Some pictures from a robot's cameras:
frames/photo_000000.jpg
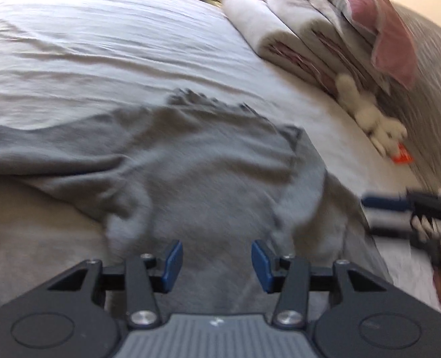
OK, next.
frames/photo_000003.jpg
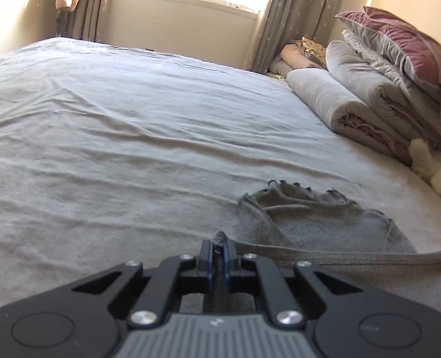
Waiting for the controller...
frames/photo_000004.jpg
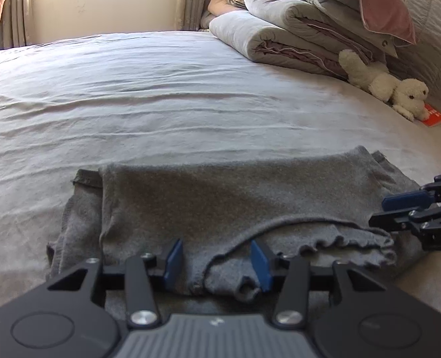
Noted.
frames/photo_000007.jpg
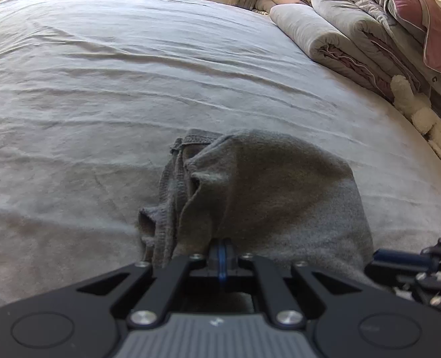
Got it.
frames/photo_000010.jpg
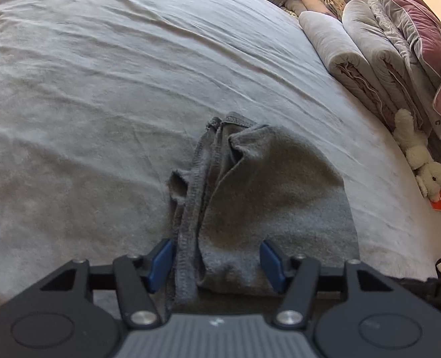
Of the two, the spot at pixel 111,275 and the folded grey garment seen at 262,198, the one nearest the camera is the spot at pixel 111,275.
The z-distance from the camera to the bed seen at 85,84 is 19.6 centimeters.
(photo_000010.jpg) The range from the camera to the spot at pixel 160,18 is 33.8 centimeters.
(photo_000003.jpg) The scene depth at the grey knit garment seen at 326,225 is 28.9 centimeters.
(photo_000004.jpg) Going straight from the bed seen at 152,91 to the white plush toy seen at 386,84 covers 64.4 centimeters.
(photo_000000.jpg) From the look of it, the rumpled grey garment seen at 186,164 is 25.4 centimeters from the camera.
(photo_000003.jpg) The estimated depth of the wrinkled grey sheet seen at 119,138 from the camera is 33.6 centimeters.
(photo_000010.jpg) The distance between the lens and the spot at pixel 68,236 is 12.6 centimeters.
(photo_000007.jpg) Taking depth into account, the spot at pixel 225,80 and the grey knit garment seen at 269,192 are 24.6 centimeters apart.
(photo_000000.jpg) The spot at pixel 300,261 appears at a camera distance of 9.5 centimeters.
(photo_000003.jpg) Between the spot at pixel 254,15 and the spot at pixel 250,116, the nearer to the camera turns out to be the spot at pixel 250,116.
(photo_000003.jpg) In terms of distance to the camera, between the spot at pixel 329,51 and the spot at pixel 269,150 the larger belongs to the spot at pixel 329,51.
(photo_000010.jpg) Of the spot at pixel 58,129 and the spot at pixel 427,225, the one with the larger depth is the spot at pixel 427,225.
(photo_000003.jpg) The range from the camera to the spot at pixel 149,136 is 35.7 centimeters.
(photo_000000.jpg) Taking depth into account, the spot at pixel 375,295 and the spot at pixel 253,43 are 82.1 centimeters apart.
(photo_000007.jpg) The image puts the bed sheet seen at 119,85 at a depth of 27.3 centimeters.
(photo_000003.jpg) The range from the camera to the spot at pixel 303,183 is 37.1 centimeters.
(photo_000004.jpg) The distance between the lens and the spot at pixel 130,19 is 184.3 centimeters.
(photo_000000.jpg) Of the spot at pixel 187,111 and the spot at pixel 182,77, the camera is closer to the spot at pixel 187,111.
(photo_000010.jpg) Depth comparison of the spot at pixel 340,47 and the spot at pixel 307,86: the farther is the spot at pixel 340,47.
